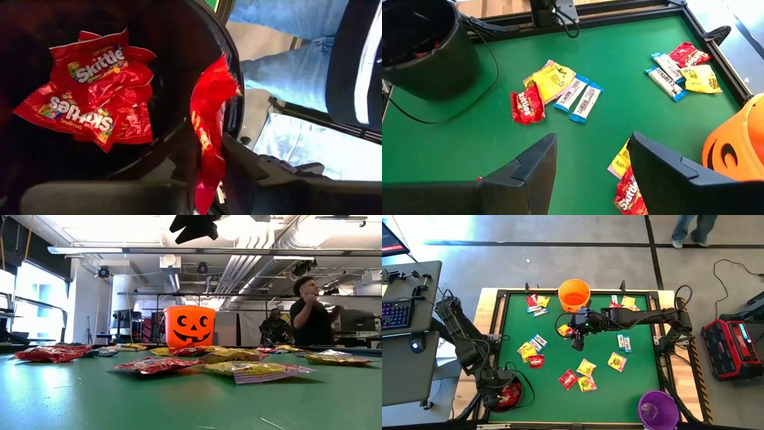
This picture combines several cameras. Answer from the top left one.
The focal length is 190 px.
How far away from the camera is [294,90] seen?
1.920 ft

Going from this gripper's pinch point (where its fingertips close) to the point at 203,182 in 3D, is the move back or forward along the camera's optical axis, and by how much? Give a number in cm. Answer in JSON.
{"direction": "back", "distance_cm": 1.8}

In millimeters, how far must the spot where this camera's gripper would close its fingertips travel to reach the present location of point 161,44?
118

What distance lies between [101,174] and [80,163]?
0.077 feet

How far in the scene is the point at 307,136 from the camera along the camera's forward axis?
1.545 m

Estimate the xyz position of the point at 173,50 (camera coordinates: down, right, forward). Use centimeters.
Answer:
(-5.5, -1.7, 18.2)

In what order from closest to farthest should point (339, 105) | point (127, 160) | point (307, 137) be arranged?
point (127, 160), point (339, 105), point (307, 137)

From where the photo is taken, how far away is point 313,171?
1194mm

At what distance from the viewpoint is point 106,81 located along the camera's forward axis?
0.619 ft

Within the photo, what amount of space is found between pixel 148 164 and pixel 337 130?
5.255 feet

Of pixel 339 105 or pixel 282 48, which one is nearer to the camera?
pixel 339 105

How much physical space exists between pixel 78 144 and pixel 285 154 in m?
1.768

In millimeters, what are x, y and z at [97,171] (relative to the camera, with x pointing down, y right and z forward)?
(64, -98, 198)

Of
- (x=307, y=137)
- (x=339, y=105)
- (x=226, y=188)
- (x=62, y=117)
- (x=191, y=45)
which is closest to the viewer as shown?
(x=226, y=188)

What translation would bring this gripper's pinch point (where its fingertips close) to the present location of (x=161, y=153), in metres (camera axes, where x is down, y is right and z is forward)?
(0.031, -0.045, 0.112)

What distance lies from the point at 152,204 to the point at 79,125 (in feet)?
0.597

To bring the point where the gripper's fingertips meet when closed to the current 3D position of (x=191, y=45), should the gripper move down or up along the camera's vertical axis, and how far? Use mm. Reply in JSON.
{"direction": "up", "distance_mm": 72}

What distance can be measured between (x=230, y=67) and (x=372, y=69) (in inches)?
17.95

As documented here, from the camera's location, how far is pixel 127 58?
198mm

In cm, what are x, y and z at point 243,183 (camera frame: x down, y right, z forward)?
(2.5, 1.7, 6.5)

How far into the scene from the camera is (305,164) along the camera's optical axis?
1.233m

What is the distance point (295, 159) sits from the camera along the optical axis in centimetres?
159.7

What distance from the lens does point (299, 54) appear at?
56.1cm

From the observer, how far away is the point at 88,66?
0.184 m

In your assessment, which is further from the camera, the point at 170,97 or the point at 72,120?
the point at 170,97

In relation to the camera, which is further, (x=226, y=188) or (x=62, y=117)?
(x=62, y=117)

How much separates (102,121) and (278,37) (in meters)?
1.655
